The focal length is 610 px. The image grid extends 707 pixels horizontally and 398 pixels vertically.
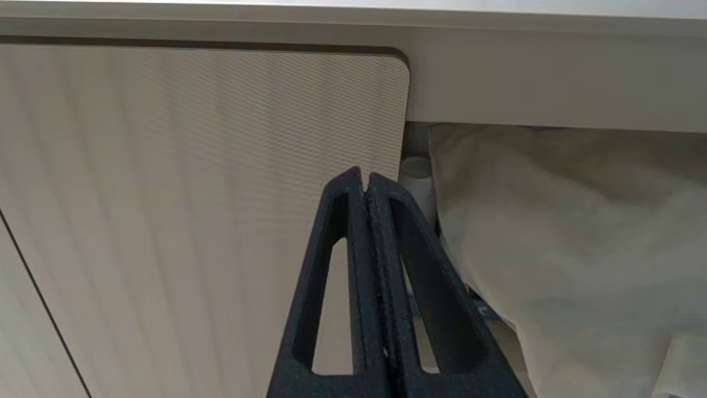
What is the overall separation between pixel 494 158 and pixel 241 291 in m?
0.369

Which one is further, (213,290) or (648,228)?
(648,228)

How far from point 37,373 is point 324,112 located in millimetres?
598

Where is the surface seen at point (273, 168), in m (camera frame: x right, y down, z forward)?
(-0.075, -0.028, 0.561)

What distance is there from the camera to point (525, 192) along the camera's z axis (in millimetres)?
788

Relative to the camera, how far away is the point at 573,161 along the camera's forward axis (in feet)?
2.672

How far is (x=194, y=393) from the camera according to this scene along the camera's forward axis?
2.722 feet

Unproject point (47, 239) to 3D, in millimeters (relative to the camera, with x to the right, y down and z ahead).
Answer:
(-331, 44, 632)

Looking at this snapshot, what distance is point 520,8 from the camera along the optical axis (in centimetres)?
47.6

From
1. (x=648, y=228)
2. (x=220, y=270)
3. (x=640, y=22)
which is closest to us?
(x=640, y=22)

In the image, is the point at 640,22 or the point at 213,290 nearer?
the point at 640,22

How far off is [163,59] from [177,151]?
9.3cm

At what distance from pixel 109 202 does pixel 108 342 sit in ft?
0.830

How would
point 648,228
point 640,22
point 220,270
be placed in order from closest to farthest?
point 640,22, point 220,270, point 648,228

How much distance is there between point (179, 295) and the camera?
0.686 meters

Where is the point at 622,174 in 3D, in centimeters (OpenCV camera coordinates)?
(34.2, -3.1, 79.5)

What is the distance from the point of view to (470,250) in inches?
30.85

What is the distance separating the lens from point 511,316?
30.65 inches

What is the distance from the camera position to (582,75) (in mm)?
511

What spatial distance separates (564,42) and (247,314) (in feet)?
1.461

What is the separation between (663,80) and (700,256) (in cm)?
35.7

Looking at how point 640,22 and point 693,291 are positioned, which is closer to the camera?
point 640,22

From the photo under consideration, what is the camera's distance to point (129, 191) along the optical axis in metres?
0.582
